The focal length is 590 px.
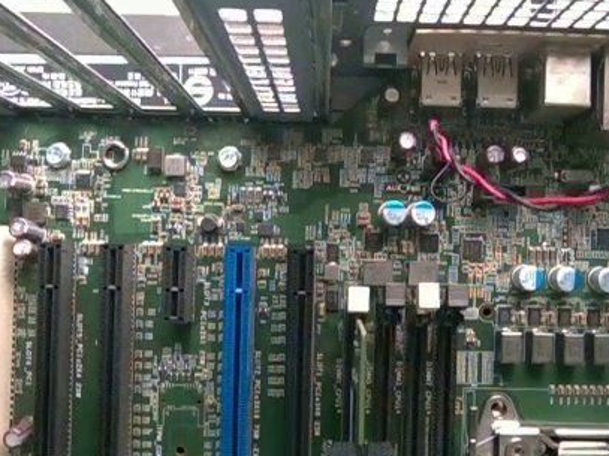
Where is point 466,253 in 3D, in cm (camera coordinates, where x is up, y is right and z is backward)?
(-0.9, 5.5, -20.0)

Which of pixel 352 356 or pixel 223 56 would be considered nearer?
pixel 223 56

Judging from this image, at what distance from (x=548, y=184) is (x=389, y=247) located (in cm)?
5.9

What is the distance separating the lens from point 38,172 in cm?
20.7

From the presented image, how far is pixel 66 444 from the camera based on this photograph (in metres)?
0.20

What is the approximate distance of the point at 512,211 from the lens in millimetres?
200

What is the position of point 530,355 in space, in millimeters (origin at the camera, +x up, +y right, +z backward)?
(-43, 76, -194)

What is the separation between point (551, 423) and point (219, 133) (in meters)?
0.15

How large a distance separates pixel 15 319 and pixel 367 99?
141mm

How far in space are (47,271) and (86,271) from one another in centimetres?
1.3

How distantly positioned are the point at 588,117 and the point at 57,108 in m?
0.17

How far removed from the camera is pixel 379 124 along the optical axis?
0.664 ft

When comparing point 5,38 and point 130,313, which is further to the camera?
point 130,313

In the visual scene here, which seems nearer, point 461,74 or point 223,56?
point 223,56

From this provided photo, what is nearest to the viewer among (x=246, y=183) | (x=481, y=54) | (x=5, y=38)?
(x=5, y=38)

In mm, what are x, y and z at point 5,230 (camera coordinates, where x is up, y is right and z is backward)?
(-1, -98, -197)

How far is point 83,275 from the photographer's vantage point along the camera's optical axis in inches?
8.04

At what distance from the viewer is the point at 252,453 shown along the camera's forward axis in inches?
7.86

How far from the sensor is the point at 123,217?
205mm

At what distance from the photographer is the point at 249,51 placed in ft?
0.43

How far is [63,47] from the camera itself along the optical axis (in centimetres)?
14.0

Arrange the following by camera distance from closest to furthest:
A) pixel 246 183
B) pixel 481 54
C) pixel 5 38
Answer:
1. pixel 5 38
2. pixel 481 54
3. pixel 246 183

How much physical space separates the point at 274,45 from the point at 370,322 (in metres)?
0.10
